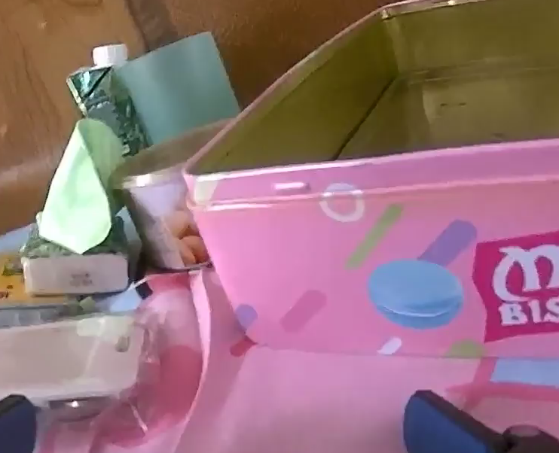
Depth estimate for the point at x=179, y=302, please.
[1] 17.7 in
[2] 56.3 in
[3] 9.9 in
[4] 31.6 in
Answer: [3] 9.9 in
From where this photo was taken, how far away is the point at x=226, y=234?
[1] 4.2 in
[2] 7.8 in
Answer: [2] 7.8 in
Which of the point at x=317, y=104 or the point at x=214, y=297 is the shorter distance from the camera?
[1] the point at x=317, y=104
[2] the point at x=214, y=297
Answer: [2] the point at x=214, y=297
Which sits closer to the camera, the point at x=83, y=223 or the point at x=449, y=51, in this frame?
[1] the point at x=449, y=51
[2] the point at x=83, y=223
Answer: [2] the point at x=83, y=223
